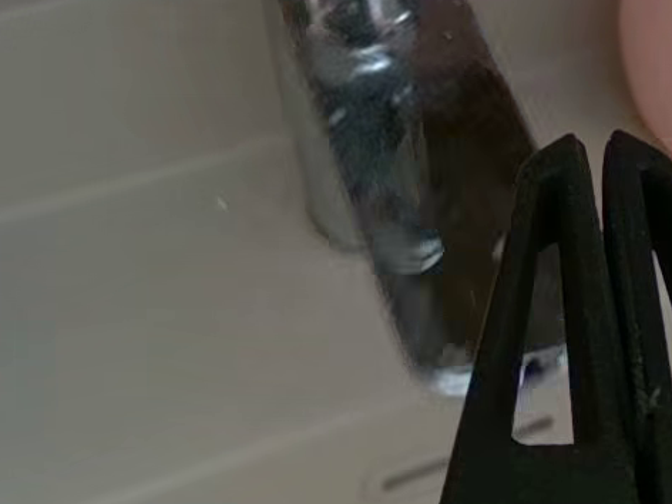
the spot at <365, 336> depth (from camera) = 284 millimetres
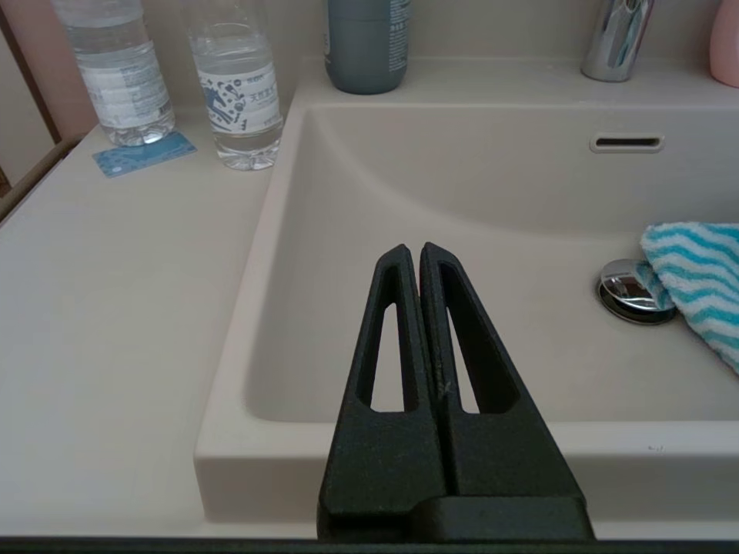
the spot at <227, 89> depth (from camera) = 394 millimetres
